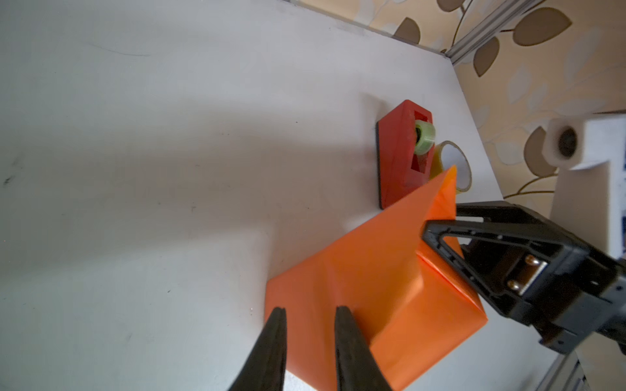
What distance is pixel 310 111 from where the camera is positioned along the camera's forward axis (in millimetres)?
327

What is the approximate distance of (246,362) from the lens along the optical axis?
64mm

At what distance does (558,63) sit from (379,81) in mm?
430

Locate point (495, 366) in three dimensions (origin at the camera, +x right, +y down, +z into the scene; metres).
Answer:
(0.308, 0.267, 0.364)

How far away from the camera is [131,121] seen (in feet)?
0.711

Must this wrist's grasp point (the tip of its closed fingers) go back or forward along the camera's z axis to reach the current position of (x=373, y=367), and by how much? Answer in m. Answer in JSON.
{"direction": "back", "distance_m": 0.032}

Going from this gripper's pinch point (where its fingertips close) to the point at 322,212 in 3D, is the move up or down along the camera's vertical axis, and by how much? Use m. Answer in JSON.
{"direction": "up", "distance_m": 0.029}

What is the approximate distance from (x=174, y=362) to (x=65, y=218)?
0.143 metres

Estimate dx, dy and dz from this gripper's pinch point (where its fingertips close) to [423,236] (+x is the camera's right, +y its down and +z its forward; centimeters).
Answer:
(8.9, -2.0, 7.8)

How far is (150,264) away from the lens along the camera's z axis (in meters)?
0.194

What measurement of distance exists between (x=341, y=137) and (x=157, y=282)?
28.3 cm

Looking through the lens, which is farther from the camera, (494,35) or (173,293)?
(494,35)

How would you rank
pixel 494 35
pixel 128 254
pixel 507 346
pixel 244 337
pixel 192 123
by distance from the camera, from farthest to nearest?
pixel 494 35 > pixel 507 346 > pixel 192 123 > pixel 244 337 > pixel 128 254

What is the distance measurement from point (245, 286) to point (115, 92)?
225 mm

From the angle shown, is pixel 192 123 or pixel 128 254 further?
pixel 192 123

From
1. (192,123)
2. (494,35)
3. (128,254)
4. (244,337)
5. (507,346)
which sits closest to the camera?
(128,254)

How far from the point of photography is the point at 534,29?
51.3 cm

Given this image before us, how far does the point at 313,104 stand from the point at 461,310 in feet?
0.957

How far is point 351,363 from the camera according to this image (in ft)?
0.207

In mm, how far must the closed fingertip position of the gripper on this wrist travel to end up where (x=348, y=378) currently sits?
37

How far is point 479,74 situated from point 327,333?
79.0cm

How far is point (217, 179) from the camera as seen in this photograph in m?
0.240

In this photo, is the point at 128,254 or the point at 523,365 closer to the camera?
the point at 128,254

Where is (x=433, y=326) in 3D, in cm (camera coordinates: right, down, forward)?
(8.2, 8.3, 14.7)

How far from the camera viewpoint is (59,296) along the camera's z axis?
164 millimetres

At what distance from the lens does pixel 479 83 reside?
61.5cm

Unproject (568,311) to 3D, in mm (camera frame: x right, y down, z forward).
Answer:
(164, 69, 139)
